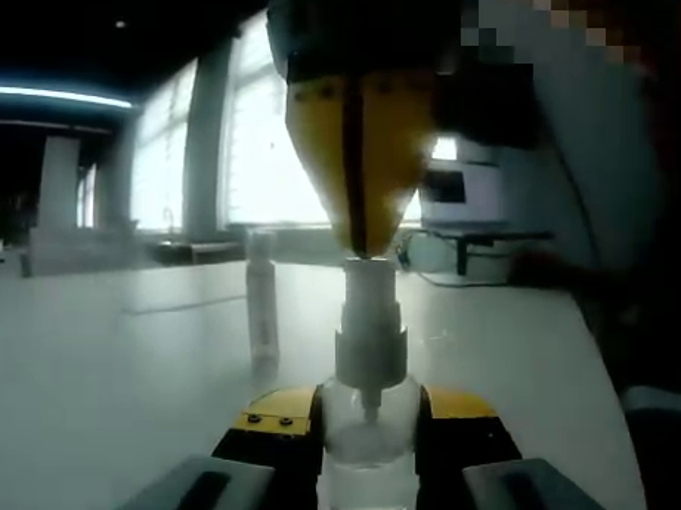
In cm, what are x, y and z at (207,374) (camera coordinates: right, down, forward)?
(-11.5, 10.3, 24.1)

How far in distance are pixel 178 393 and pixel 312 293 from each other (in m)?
0.459

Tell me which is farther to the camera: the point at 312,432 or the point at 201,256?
the point at 201,256

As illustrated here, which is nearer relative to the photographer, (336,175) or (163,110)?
(336,175)

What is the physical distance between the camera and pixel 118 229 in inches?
37.64

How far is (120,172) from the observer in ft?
11.813

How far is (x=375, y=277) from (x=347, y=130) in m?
0.041

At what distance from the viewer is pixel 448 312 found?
1.486ft

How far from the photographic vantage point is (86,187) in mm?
3871

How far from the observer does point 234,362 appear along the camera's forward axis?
27.4 centimetres

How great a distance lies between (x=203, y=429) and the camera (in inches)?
6.27

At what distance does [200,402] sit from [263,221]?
1923 millimetres

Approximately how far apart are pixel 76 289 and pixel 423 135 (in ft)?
2.760

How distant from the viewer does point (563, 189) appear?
0.797 m

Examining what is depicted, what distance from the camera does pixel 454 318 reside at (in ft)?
1.368

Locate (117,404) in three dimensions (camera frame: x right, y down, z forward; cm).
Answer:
(-16.3, 10.8, 16.7)

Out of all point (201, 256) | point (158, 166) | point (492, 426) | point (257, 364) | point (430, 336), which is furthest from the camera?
point (158, 166)
